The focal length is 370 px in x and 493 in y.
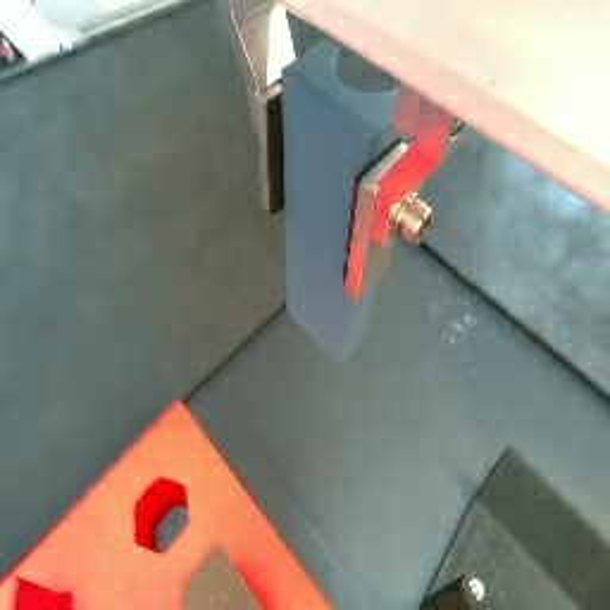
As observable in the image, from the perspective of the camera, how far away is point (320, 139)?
131 millimetres

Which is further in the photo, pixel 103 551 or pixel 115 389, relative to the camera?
pixel 115 389

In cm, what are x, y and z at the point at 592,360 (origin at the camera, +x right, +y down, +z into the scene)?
(26.8, 3.7, 33.7)

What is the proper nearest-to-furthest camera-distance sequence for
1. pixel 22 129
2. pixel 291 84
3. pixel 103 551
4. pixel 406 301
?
pixel 291 84 < pixel 103 551 < pixel 22 129 < pixel 406 301

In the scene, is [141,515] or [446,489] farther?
[446,489]

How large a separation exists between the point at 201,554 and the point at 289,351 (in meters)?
0.159

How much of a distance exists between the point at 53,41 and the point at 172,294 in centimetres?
27.0

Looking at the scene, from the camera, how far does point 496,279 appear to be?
37.5cm

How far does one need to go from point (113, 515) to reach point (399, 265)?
31.4 centimetres

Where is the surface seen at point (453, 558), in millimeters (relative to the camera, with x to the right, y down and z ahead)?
(112, 136, 267)

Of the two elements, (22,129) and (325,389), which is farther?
(325,389)

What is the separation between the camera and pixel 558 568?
261 millimetres

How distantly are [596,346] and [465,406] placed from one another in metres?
0.128

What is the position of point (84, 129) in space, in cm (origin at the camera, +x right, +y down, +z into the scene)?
(-15.4, -9.6, 26.7)

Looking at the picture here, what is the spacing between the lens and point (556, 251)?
35.3 cm

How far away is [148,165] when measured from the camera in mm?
291

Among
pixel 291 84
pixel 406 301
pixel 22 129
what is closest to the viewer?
pixel 291 84

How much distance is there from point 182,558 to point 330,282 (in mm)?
154

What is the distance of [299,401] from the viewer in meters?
0.326

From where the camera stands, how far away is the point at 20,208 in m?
0.248

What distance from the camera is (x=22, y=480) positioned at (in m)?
0.253

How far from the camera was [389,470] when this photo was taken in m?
0.301

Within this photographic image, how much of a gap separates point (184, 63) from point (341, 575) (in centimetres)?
32.2
